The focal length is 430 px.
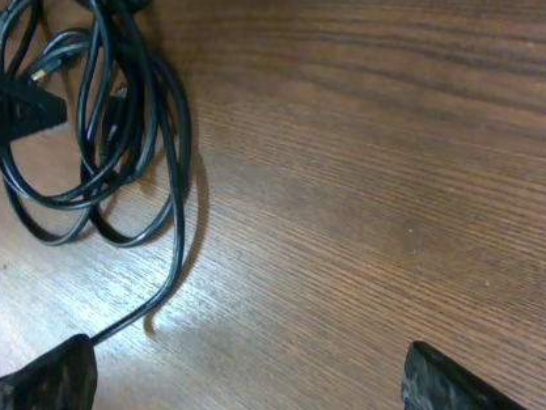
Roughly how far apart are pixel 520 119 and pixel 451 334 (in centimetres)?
8.2

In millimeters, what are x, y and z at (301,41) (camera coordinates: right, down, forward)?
(13, -77, 201)

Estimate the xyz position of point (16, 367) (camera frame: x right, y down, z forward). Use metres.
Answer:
(-0.213, 0.135, 0.339)

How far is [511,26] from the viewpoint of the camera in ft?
0.51

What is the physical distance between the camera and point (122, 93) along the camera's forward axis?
0.842 feet

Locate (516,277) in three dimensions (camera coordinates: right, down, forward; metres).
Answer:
(0.085, 0.025, 0.152)

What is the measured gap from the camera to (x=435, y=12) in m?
0.17

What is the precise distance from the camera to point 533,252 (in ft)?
0.49

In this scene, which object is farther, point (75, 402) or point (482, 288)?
point (482, 288)

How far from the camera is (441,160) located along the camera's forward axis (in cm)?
16.6

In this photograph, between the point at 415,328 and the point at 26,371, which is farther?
the point at 415,328

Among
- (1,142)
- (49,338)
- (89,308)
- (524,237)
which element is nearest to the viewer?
(524,237)

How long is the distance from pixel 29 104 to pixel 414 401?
25.3 centimetres

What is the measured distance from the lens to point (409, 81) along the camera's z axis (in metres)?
0.17

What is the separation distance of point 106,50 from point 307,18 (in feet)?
0.41

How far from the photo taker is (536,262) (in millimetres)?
149

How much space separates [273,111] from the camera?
209mm

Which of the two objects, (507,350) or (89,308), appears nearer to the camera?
(507,350)

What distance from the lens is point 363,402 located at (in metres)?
0.18

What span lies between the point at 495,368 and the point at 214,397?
139mm

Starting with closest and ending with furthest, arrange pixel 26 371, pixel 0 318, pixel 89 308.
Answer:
pixel 26 371, pixel 89 308, pixel 0 318

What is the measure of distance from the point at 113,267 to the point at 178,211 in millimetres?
74

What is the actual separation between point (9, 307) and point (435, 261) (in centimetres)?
34.3
